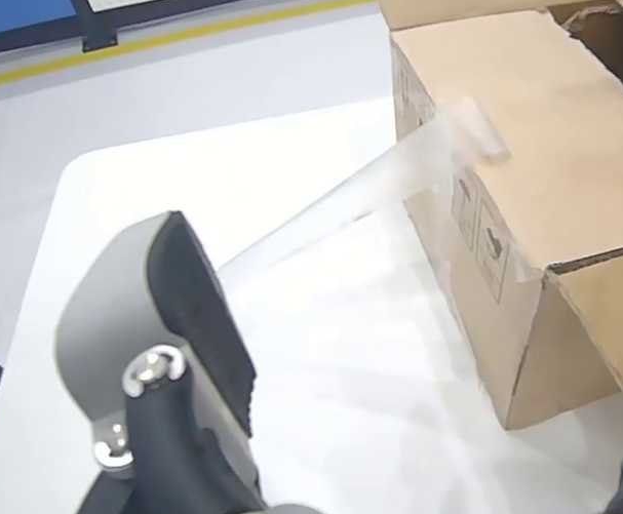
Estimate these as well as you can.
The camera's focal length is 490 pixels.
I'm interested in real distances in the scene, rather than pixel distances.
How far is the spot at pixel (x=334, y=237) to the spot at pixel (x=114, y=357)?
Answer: 13.8 inches
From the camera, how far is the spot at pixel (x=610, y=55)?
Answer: 14.3 inches
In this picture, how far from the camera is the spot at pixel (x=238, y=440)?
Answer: 3.9 inches
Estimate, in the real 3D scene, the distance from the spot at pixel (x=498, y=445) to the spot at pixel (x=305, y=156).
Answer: 13.1 inches
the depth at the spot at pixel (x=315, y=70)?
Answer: 71.7 inches
